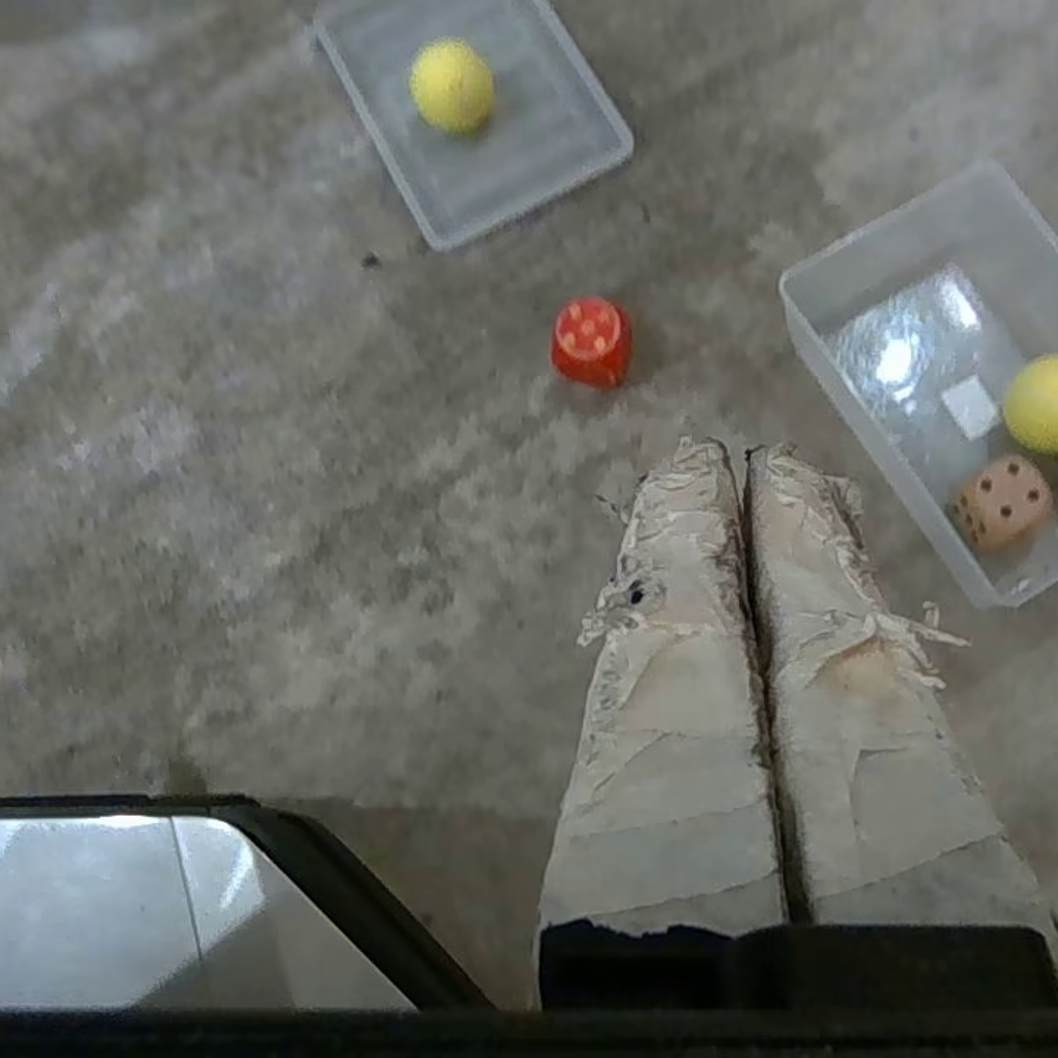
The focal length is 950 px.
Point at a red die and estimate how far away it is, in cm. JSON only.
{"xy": [592, 341], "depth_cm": 66.6}
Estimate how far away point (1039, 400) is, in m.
0.629
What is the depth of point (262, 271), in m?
0.762
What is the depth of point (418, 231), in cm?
75.9
